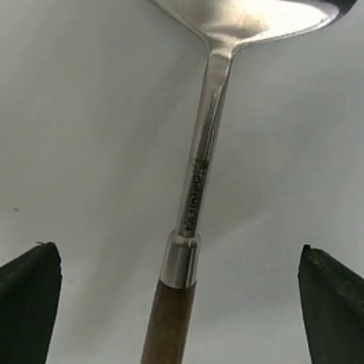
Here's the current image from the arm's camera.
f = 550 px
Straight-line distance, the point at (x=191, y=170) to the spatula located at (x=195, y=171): 0.002 metres.
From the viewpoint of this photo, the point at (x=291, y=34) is 0.130 metres away.
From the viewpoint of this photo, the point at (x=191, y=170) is 0.161 metres away.
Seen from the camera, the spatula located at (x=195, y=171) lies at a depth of 0.160 metres.
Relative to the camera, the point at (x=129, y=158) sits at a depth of 0.165 metres.
